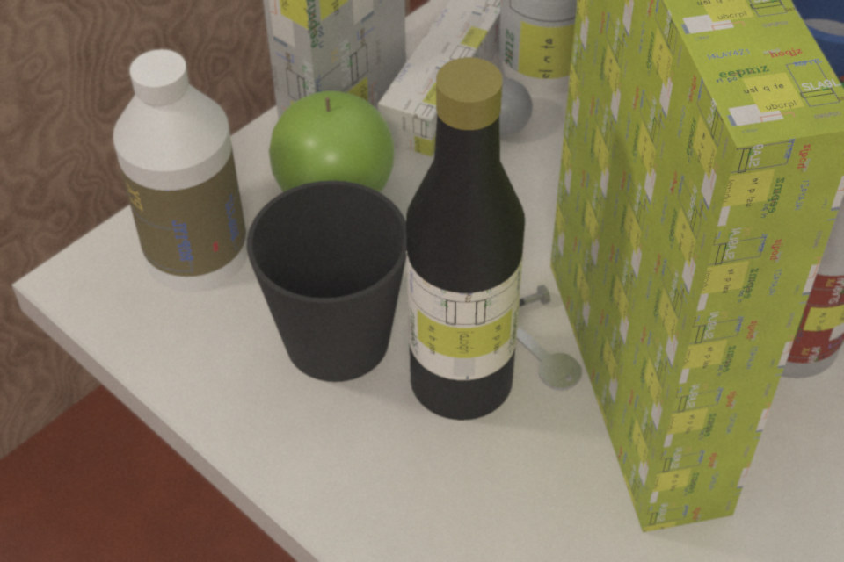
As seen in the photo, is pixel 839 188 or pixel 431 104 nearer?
pixel 839 188

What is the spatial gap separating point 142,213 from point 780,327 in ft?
1.23

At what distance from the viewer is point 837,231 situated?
68.7cm

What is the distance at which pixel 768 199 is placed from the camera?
20.35 inches

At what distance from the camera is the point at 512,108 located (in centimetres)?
87.5

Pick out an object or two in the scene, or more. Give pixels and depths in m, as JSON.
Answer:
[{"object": "bottle", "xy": [464, 253], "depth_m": 0.650}, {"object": "key", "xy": [552, 364], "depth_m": 0.780}]

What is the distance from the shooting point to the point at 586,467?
739 millimetres

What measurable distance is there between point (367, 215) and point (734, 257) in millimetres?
272

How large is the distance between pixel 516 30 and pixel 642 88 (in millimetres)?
321

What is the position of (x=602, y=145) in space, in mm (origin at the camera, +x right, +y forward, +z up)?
(90, 668, 68)

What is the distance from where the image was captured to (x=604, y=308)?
71.6cm

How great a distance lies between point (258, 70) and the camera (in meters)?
1.48

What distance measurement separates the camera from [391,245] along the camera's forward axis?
29.73 inches

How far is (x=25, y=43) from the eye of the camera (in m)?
1.21

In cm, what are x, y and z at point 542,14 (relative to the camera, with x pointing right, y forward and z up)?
(7.9, 87.6, 17.5)

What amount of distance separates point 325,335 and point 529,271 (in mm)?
160

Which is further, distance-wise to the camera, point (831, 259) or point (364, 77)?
point (364, 77)

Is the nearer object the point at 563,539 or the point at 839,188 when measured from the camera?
the point at 839,188
